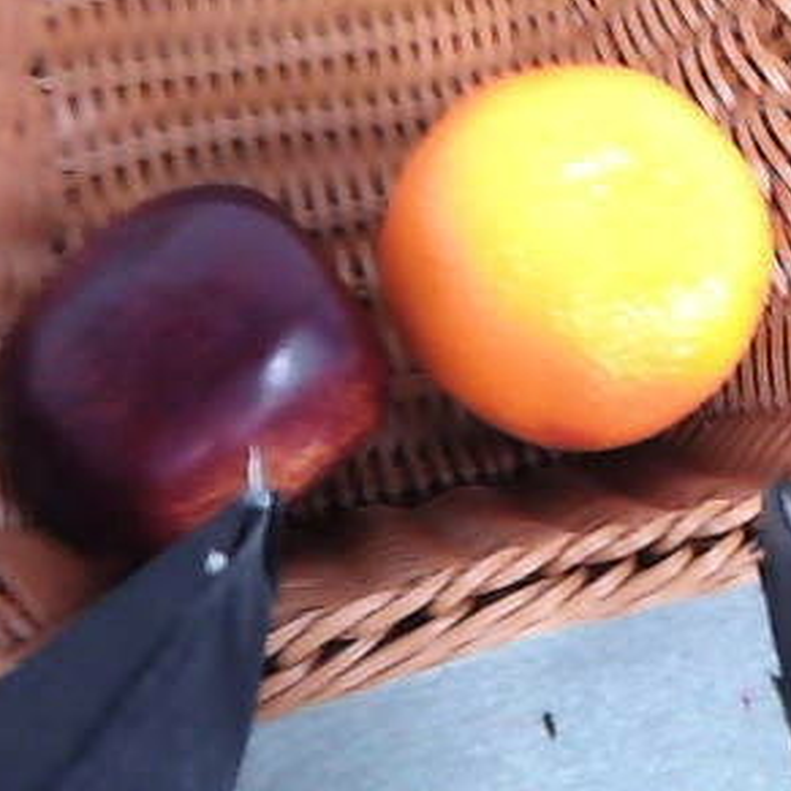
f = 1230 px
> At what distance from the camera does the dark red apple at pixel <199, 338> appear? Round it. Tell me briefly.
8 in.
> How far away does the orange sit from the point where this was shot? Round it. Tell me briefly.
About 9 in.
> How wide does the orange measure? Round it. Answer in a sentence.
My estimate is 3 in.
